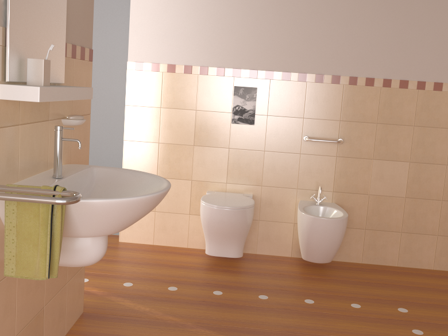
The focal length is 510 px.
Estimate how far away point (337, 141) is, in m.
3.714
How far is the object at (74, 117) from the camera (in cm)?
226.5
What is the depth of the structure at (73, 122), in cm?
226.6
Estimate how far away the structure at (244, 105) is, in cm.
378.0
